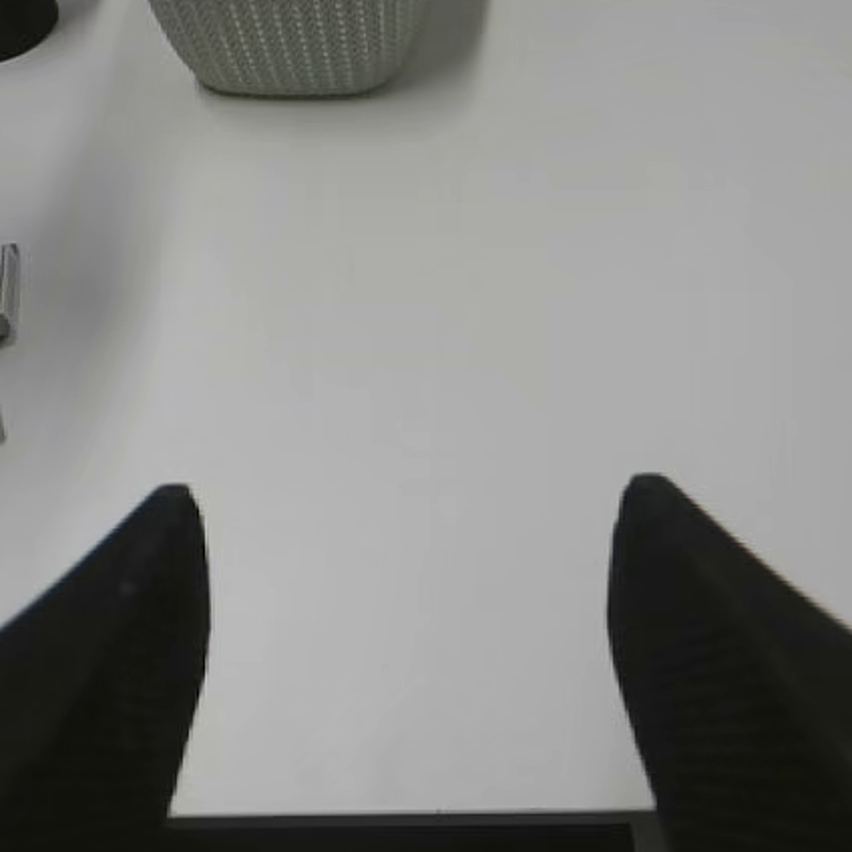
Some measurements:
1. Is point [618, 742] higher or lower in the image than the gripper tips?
lower
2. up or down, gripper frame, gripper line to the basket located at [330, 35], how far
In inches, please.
up 0.5 inches
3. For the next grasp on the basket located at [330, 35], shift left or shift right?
left
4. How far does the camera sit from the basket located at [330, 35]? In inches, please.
19.3 inches
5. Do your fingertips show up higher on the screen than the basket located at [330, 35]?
no
